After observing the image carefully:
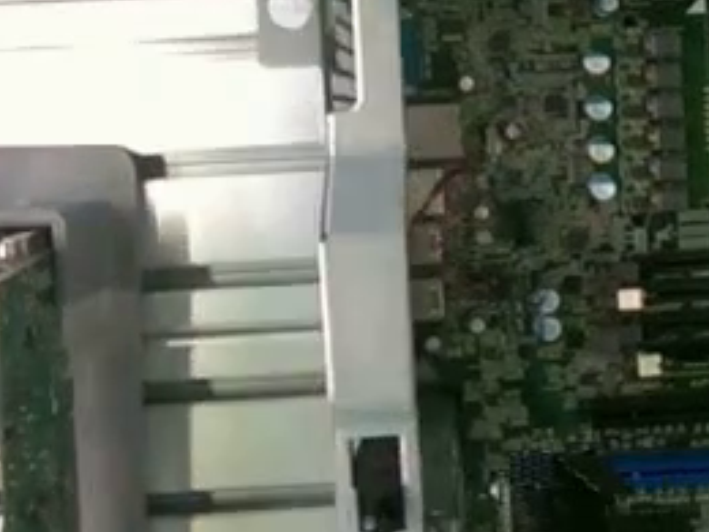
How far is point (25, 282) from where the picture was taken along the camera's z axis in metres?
0.327

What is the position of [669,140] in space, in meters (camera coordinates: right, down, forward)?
(0.104, -0.041, 0.343)

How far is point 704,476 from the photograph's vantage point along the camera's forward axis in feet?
1.170

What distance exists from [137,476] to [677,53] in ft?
0.779

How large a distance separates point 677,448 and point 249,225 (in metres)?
0.166

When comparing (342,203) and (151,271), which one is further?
(151,271)

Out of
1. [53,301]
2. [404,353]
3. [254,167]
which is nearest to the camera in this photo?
[404,353]

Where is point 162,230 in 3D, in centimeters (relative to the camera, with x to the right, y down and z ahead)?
(-6.6, -1.3, 39.0)

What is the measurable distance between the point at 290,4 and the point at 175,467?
0.224 metres

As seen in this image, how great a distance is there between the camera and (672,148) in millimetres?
343

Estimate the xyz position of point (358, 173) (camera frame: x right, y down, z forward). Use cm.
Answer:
(0.1, -1.9, 22.0)

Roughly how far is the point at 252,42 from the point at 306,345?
0.108m

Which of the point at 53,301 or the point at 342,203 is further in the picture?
the point at 53,301

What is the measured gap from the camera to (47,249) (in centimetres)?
34.8

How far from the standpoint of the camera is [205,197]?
1.268 feet

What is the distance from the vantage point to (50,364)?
0.350 m

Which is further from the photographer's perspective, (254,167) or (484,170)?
(254,167)

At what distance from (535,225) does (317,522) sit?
0.133 m

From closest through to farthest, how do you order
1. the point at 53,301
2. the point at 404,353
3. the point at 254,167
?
the point at 404,353
the point at 53,301
the point at 254,167

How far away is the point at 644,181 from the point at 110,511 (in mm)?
219

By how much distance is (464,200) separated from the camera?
0.354 metres

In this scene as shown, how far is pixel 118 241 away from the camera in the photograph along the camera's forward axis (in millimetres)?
387

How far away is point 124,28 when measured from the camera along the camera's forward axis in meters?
0.382
